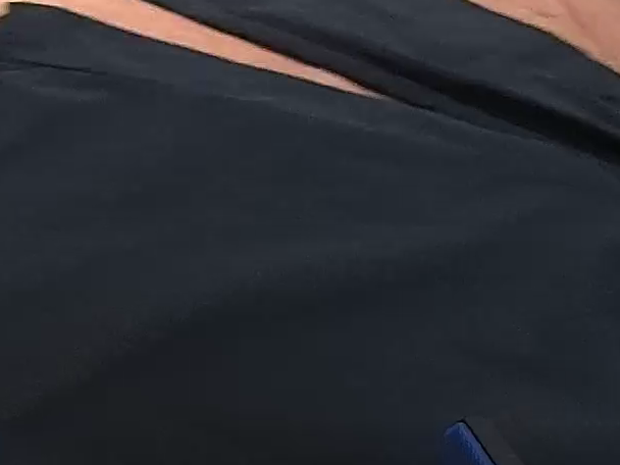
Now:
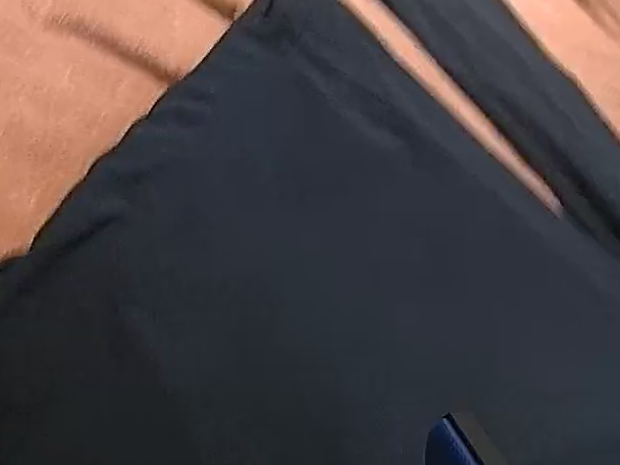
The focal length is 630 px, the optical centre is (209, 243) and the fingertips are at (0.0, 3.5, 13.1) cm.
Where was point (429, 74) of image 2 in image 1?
[169, 30]
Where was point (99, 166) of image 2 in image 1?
out of view
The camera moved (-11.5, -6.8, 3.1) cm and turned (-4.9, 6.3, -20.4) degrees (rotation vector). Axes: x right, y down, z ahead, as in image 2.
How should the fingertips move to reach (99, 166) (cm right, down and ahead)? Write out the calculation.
Match in image 1: out of view, so can't triangulate
Estimated depth ≈ 14.4 cm
Right of the camera = (x - centre x) × depth / focal length = (99 - 209) × 14.4 / 630 = -2.5 cm
Down from the camera = (y - centre y) × depth / focal length = (166 - 243) × 14.4 / 630 = -1.8 cm
From the fingertips = (right, down, depth) - fingertips = (-2.5, -1.8, 14.4) - (0.0, 3.5, 13.1) = (-2.5, -5.3, 1.3) cm
Is that point where the fingertips would close? no
